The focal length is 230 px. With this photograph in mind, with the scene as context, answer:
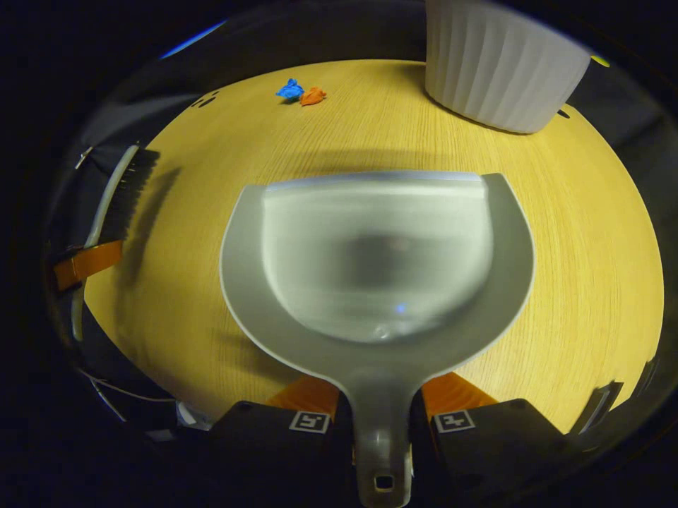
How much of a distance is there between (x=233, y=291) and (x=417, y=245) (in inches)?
4.90

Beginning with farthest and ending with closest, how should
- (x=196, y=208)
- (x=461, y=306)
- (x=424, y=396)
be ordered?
(x=196, y=208)
(x=461, y=306)
(x=424, y=396)

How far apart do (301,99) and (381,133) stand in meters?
0.148

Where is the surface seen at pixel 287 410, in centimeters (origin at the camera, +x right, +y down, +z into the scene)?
(-2.5, 7.1, 6.9)

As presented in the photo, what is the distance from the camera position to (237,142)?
240mm

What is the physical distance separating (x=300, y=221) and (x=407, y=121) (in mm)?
169

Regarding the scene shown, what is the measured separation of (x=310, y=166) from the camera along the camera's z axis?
193 mm

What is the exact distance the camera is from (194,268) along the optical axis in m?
0.182

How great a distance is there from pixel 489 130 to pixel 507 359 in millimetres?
260

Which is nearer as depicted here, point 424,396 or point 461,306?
point 424,396

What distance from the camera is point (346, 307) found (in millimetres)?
142

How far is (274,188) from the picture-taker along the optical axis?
0.583 ft

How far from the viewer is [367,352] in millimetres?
121

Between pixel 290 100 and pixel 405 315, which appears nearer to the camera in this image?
pixel 405 315

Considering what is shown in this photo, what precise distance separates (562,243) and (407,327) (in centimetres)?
15.7

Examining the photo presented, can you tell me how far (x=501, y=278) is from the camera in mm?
112

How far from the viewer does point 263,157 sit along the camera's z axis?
8.39 inches

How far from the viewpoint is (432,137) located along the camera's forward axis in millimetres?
183

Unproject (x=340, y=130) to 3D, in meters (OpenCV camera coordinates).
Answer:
(-0.004, -0.147, 0.207)

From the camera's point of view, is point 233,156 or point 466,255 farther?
point 233,156

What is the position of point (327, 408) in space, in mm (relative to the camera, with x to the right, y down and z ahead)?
(-9, 77, 78)

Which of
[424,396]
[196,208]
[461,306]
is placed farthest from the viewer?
[196,208]

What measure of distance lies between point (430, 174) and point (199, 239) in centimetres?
21.3
